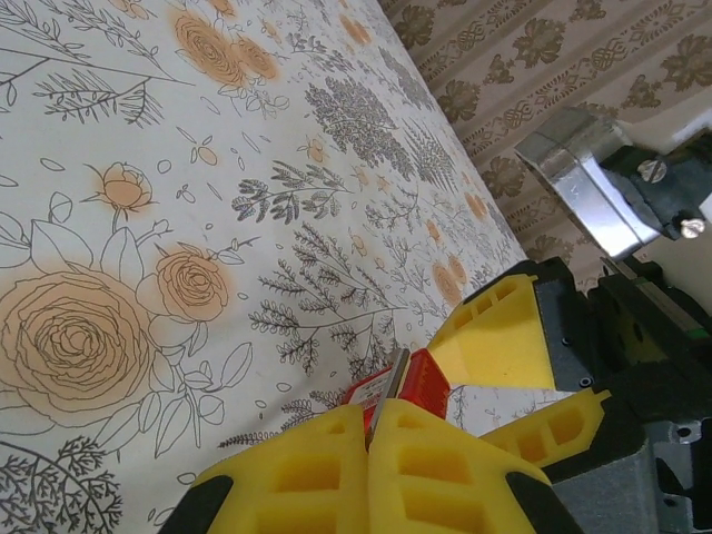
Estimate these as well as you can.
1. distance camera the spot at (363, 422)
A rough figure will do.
around 0.08 metres
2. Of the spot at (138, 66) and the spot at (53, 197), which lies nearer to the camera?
the spot at (53, 197)
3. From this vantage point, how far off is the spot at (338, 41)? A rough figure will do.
around 0.41 metres
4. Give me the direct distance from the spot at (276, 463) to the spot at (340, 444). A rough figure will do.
around 0.01 metres
